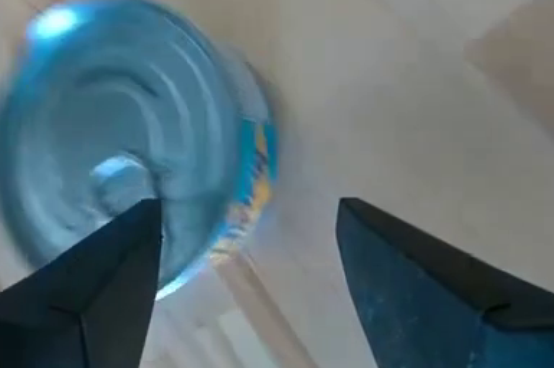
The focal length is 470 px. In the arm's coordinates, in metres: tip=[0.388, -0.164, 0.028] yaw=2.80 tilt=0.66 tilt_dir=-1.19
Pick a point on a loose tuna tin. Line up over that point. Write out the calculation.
Loose tuna tin: pixel (127, 176)
Spot straight below the gripper: (298, 217)
Error right in the picture ≈ -0.039 m
Error up in the picture ≈ 0.013 m
Picture right, in the arm's axes = (cos(yaw), sin(yaw)) = (cos(2.80), sin(2.80)) = (-0.942, 0.335)
Picture up, in the arm's axes = (-sin(yaw), cos(yaw)) = (-0.335, -0.942)
Move = error right * picture right + error up * picture up = -0.039 * (-0.942, 0.335) + 0.013 * (-0.335, -0.942) = (0.032, -0.025) m
Target = tip + move = (0.388, -0.164) + (0.032, -0.025) = (0.420, -0.189) m
Length of the move = sqrt(0.032^2 + (-0.025)^2) = 0.041 m
Lined up to begin with (within 0.02 m)? 0.041 >= 0.02, so no
